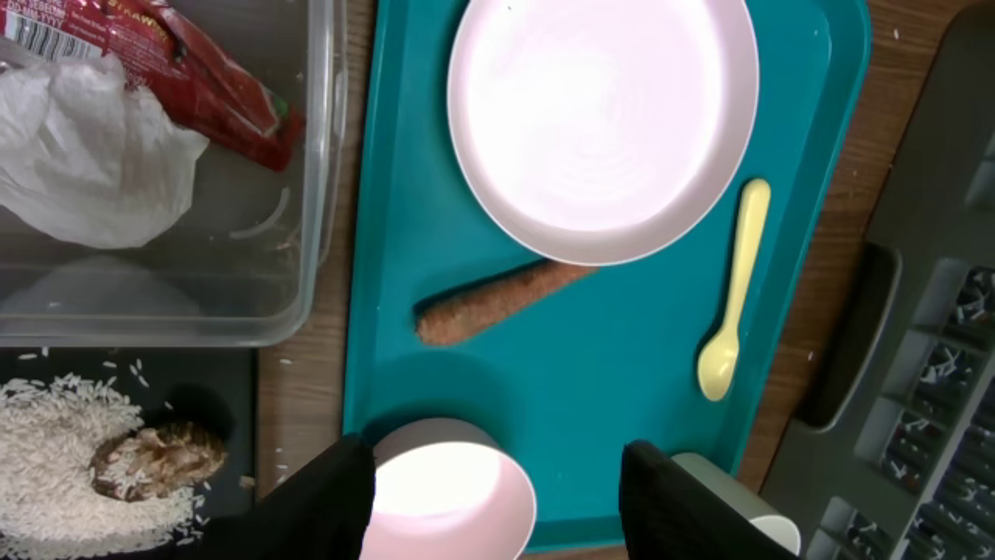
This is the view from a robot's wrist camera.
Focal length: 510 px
the red wrapper at column 204, row 64 left/right from fingers: Left: 5 inches.
the rice grains at column 47, row 453 lateral offset from jaws: Left: 10 inches.
gripper lateral delta to the teal tray at column 622, row 358: Right: 3 inches.
the tray bowl at column 453, row 501 left-right relation to gripper: Left.
hand-cam up/down offset from the tool axis to the tray bowl at column 453, row 501: Down: 8 inches.
finger alignment to the crumpled napkin at column 86, row 148: Left: 7 inches and up: 1 inch.
